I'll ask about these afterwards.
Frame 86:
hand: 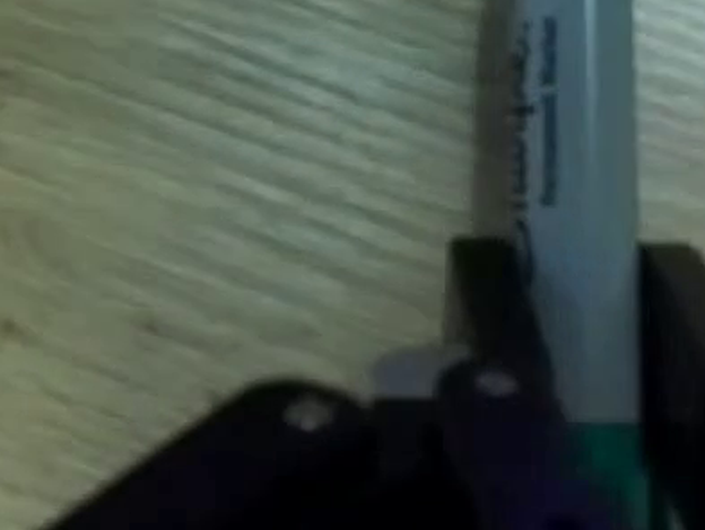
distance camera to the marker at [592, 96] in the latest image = 0.161 m
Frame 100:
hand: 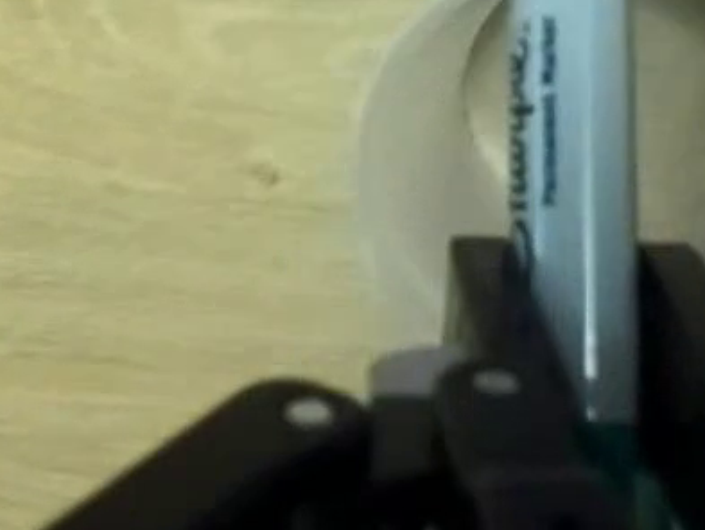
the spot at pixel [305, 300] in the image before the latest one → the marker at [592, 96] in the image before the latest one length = 0.061 m
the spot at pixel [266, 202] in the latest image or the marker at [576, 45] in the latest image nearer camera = the marker at [576, 45] in the latest image
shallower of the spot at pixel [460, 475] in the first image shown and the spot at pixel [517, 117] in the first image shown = the spot at pixel [460, 475] in the first image shown
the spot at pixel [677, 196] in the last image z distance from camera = 0.375 m
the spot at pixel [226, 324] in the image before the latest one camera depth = 0.203 m
